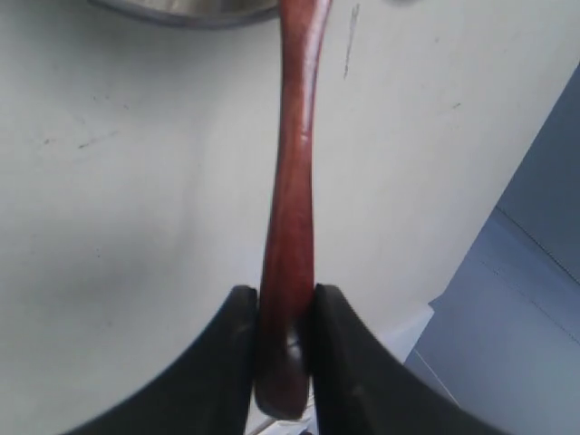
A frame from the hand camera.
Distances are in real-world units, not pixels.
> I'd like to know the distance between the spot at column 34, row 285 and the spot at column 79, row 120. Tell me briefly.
9.9 centimetres
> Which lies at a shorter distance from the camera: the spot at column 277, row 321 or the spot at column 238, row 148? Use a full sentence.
The spot at column 277, row 321 is closer to the camera.
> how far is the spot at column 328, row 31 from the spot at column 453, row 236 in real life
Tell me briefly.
About 40.9 centimetres, straight-line.
